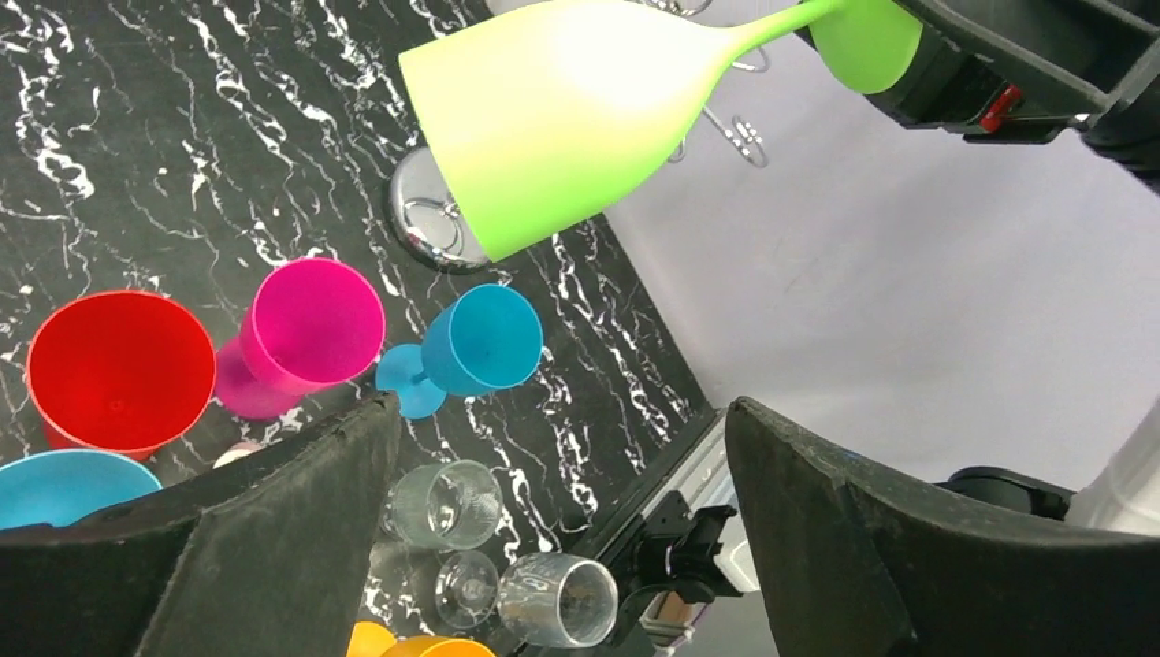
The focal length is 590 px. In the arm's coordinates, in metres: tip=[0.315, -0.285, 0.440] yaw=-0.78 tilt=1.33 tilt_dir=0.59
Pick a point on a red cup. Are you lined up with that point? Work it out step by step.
Red cup: at (122, 363)
Going straight down, the gripper lands at: (221, 516)
Error right in the picture ~ -0.089 m
Error up in the picture ~ 0.080 m
Picture right, in the arm's axes = (cos(yaw), sin(yaw)) = (cos(-0.78), sin(-0.78)) = (0.711, -0.703)
Picture up, in the arm's axes = (-sin(yaw), cos(yaw)) = (0.703, 0.711)
Move = error right * picture right + error up * picture up = -0.089 * (0.711, -0.703) + 0.080 * (0.703, 0.711) = (-0.007, 0.119) m
New position = tip + move = (0.315, -0.285) + (-0.007, 0.119) = (0.308, -0.166) m
Distance to move = sqrt((-0.007)**2 + 0.119**2) = 0.119 m
Lined up (within 0.02 m)? 0.119 >= 0.02, so no
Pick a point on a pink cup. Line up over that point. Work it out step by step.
Pink cup: at (308, 342)
Going straight down, the gripper lands at: (221, 516)
Error right in the picture ~ 0.020 m
Error up in the picture ~ 0.122 m
Picture right, in the arm's axes = (cos(yaw), sin(yaw)) = (cos(-0.78), sin(-0.78)) = (0.711, -0.703)
Picture up, in the arm's axes = (-sin(yaw), cos(yaw)) = (0.703, 0.711)
Move = error right * picture right + error up * picture up = 0.020 * (0.711, -0.703) + 0.122 * (0.703, 0.711) = (0.100, 0.073) m
New position = tip + move = (0.315, -0.285) + (0.100, 0.073) = (0.415, -0.212) m
Distance to move = sqrt(0.100**2 + 0.073**2) = 0.124 m
Already lined up (within 0.02 m)? 0.124 >= 0.02, so no
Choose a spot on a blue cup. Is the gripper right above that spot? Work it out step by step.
Blue cup: at (62, 485)
Going straight down, the gripper lands at: (221, 516)
Error right in the picture ~ -0.098 m
Error up in the picture ~ 0.001 m
Picture right, in the arm's axes = (cos(yaw), sin(yaw)) = (cos(-0.78), sin(-0.78)) = (0.711, -0.703)
Picture up, in the arm's axes = (-sin(yaw), cos(yaw)) = (0.703, 0.711)
Move = error right * picture right + error up * picture up = -0.098 * (0.711, -0.703) + 0.001 * (0.703, 0.711) = (-0.069, 0.070) m
New position = tip + move = (0.315, -0.285) + (-0.069, 0.070) = (0.246, -0.215) m
Distance to move = sqrt((-0.069)**2 + 0.070**2) = 0.098 m
Lined up (within 0.02 m)? 0.098 >= 0.02, so no
